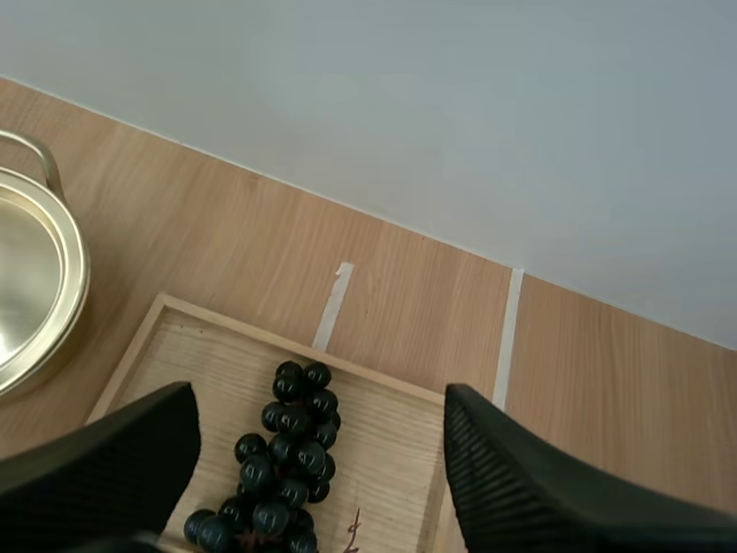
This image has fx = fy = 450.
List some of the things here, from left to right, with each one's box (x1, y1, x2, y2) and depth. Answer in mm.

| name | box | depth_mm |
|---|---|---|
| gold metal pot | [0, 130, 90, 400] | 289 |
| wooden tray | [89, 295, 453, 553] | 348 |
| dark grape bunch | [184, 361, 341, 553] | 264 |

